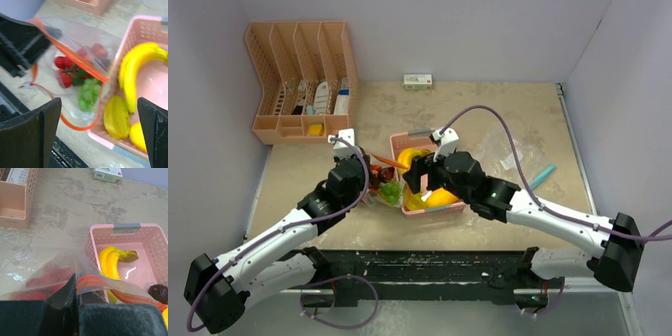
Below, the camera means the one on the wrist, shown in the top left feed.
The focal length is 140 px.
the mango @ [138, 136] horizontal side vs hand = right
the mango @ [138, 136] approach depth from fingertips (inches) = 0.4
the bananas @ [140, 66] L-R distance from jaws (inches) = right: 3.6
